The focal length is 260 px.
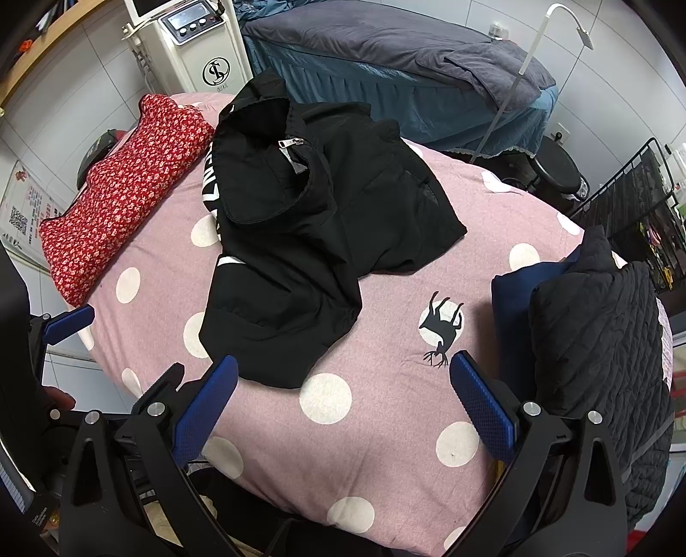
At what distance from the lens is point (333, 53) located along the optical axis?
0.844 m

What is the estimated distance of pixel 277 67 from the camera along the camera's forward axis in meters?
1.144

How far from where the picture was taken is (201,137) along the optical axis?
443 millimetres

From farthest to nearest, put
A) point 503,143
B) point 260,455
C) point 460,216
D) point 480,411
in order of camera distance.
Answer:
point 503,143, point 460,216, point 260,455, point 480,411

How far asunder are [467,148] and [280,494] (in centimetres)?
119.4

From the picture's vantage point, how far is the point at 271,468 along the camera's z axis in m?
0.299

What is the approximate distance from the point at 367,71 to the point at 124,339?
1179 millimetres

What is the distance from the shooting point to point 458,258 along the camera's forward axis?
40.7 centimetres

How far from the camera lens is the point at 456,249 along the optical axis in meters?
0.411

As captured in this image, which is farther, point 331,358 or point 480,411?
point 331,358

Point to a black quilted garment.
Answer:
[600,334]

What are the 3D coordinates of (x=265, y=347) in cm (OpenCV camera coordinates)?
(-9.2, 8.2, 30.1)

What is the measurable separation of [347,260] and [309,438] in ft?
0.824

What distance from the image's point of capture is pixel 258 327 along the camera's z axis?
12.18 inches

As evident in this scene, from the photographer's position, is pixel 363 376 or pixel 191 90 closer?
pixel 363 376

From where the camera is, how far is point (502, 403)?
2.73 inches

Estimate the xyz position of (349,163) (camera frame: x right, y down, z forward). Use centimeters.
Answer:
(1.0, -17.3, 37.0)

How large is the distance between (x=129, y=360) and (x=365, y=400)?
0.415 m
